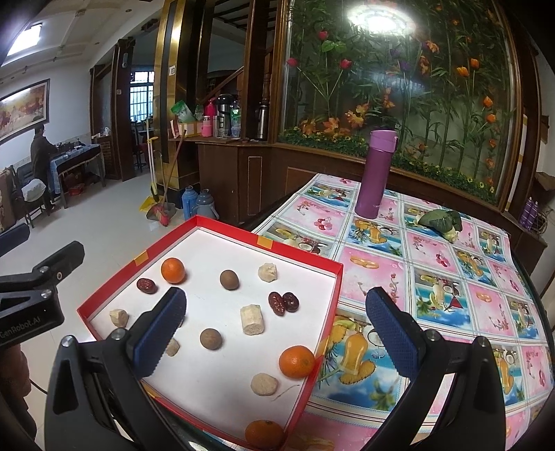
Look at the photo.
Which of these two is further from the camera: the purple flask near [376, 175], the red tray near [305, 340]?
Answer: the purple flask
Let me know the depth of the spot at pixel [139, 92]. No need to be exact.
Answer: approx. 12 ft
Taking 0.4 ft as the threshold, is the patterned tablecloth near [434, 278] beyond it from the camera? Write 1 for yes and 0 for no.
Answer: 1
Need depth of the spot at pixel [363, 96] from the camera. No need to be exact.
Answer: approx. 4 ft
